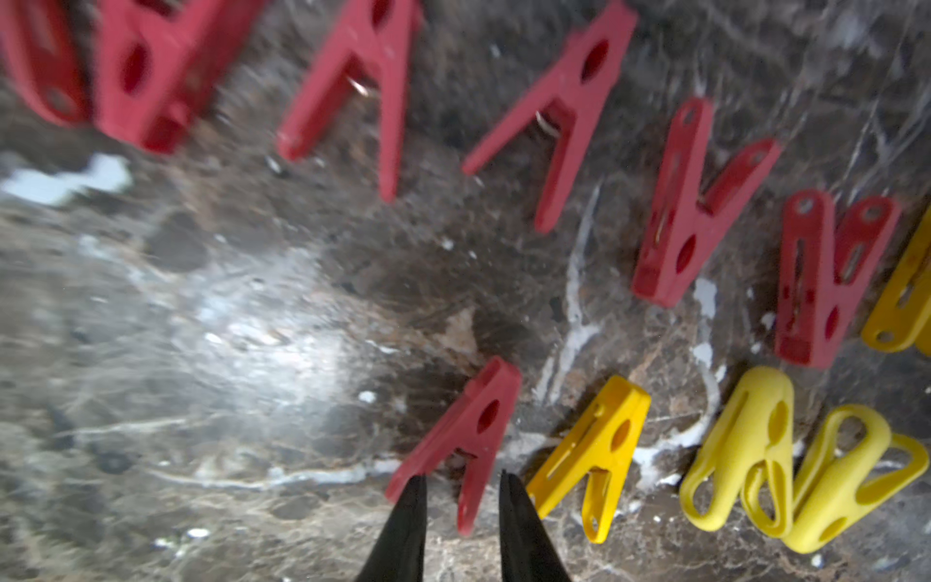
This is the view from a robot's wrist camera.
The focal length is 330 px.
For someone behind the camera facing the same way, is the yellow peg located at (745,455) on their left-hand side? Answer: no
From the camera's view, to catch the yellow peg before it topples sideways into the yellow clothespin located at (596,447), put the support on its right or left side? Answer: left
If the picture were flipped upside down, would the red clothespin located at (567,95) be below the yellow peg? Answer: yes
